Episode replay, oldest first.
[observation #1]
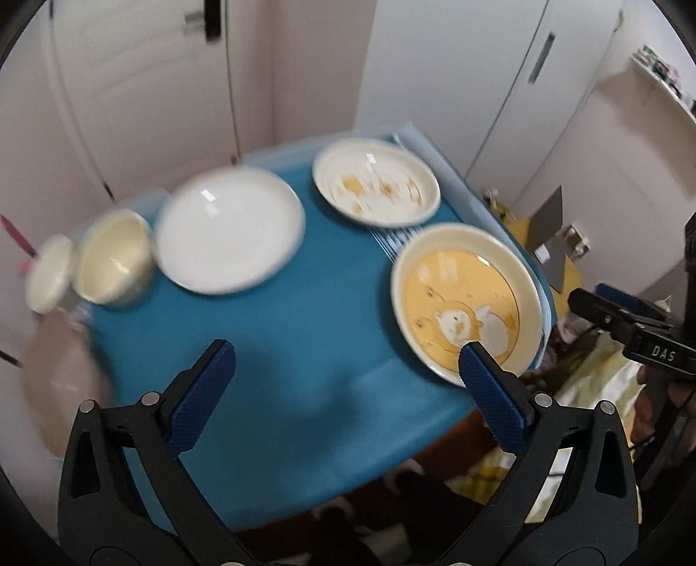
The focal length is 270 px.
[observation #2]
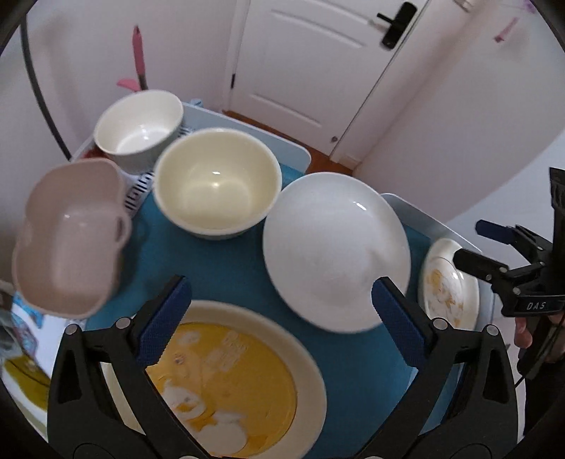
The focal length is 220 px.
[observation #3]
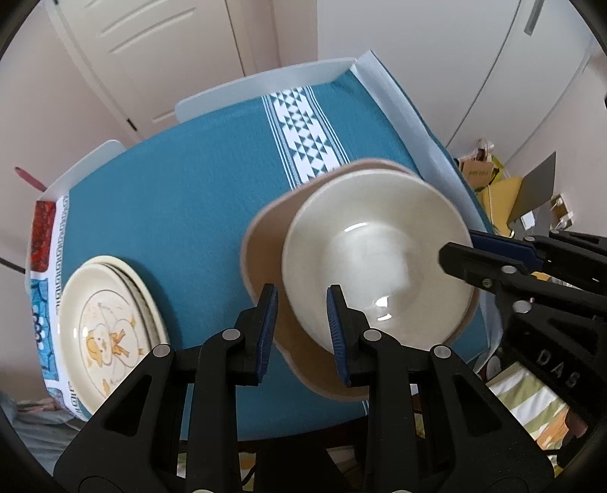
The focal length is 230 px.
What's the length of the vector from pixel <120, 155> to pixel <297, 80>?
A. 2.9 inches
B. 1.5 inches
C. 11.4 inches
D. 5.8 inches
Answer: C.
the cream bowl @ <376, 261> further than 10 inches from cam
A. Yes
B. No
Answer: B.
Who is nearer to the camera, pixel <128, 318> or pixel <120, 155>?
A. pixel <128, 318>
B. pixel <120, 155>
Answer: A.
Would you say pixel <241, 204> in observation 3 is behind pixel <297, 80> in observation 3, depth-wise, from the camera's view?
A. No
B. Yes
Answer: A.
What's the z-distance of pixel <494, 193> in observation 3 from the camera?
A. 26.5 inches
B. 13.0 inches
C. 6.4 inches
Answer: A.
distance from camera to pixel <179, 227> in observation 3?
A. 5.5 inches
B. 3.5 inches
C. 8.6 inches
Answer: C.
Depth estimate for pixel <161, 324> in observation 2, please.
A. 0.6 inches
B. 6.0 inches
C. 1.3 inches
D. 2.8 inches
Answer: D.
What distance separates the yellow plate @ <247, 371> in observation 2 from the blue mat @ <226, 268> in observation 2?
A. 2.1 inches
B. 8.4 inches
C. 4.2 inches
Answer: C.
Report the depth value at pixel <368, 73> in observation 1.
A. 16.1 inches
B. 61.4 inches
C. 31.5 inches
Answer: A.
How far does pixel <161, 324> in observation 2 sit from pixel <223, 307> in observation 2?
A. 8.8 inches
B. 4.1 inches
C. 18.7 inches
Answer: B.
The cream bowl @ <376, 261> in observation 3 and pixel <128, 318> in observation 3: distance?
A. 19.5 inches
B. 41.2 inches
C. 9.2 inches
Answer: C.
